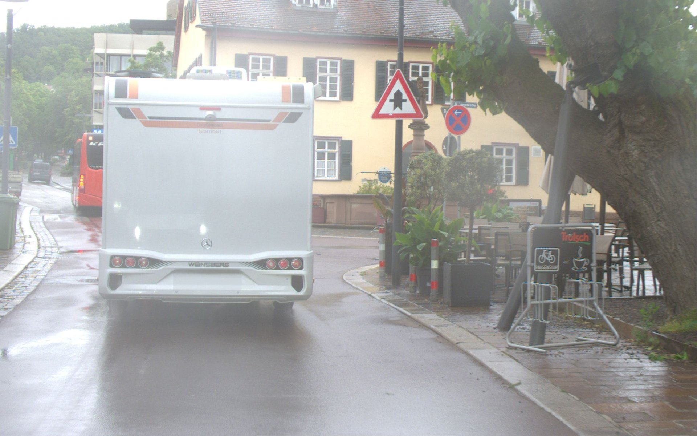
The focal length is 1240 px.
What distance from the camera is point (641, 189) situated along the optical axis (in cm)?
1164

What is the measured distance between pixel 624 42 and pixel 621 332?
2.64 metres

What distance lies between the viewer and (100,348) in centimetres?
1238

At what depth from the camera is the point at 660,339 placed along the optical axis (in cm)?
1160

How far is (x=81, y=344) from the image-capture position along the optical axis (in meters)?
12.3

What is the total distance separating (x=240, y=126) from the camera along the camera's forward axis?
1274cm

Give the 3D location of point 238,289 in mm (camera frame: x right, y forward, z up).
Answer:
(-1101, 12707, -766)

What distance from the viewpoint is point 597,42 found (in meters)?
10.9

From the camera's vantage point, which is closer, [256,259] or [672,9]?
[672,9]

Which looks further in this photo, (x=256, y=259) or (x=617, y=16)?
(x=256, y=259)

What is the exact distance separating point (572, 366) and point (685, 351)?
1.13 metres

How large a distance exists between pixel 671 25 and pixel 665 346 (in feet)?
9.52

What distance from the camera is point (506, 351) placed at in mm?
11461

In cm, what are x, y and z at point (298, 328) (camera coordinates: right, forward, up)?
(-49, 1283, -117)

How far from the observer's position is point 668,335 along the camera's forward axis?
11.5 m

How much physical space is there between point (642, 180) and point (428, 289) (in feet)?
19.2

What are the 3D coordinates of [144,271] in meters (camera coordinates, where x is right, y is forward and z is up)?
(-2.04, 12.56, -0.58)

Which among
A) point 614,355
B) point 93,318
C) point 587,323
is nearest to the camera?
point 614,355

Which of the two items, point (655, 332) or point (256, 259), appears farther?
point (256, 259)

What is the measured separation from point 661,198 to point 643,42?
1679 mm

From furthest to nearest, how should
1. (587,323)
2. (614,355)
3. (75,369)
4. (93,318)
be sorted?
1. (587,323)
2. (93,318)
3. (614,355)
4. (75,369)

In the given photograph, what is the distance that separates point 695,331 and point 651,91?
7.30 ft

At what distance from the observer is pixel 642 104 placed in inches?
441
